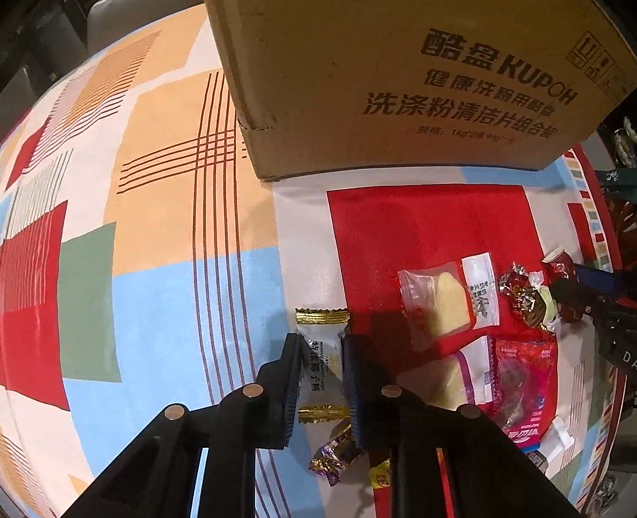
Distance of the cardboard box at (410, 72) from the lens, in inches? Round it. 3
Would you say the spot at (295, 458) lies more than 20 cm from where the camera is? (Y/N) N
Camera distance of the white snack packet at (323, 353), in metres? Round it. 0.11
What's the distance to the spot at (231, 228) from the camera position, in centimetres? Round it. 14
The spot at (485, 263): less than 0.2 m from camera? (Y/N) Y
